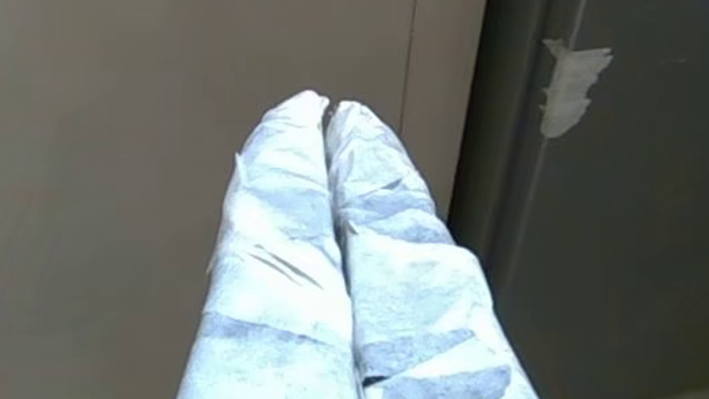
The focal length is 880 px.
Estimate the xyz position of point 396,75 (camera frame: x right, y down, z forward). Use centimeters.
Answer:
(3.4, -11.2, 79.7)

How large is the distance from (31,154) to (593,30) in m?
0.467

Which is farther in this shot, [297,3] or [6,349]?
[6,349]

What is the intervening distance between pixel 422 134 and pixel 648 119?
20.1cm

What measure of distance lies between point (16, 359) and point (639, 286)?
697 millimetres

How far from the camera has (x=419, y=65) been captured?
0.798 metres

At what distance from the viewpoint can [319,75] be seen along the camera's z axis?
0.761 metres

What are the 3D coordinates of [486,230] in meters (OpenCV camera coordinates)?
(0.133, 0.031, 0.941)

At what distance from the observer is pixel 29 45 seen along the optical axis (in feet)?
2.092

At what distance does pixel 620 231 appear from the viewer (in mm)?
946

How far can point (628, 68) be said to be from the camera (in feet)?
2.510

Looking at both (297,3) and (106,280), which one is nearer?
(297,3)

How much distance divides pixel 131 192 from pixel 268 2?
0.738ft

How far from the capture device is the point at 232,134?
0.761 m

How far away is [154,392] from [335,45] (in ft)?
1.709

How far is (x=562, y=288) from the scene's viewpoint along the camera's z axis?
992mm

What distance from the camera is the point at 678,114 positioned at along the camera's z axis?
0.835 meters

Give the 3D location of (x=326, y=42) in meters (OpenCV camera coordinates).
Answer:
(-0.026, -0.132, 0.742)

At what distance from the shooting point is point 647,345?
117.1 cm

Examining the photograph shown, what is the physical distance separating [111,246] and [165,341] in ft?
0.604
